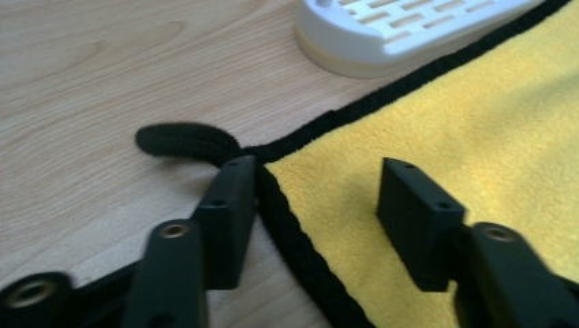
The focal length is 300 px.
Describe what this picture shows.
A black two-fingered gripper is held over the corner of a yellow cloth with black edging and a black loop, lying on a light wood-grain surface near a white slotted plastic object.
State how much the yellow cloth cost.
Can't tell from the photo.
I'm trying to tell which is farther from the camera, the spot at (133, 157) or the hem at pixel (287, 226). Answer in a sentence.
The more distant is the spot at (133, 157).
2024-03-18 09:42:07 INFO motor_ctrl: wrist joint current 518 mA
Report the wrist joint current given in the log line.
The wrist joint current is 518 mA.
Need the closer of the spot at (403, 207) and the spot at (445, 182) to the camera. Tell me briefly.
The spot at (403, 207), by the look of it.
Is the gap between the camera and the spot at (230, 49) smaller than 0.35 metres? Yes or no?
Yes
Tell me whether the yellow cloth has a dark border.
Yes, the yellow cloth has a dark border.
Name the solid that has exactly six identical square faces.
A cube.
